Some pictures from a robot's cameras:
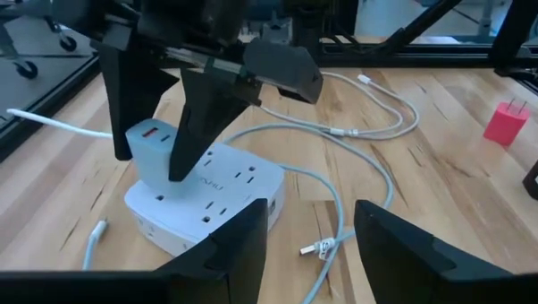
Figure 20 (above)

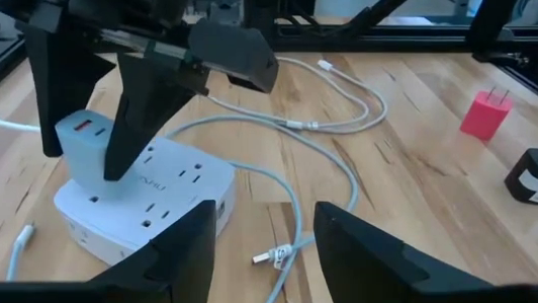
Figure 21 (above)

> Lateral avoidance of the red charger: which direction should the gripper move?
left
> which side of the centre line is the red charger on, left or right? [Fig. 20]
right
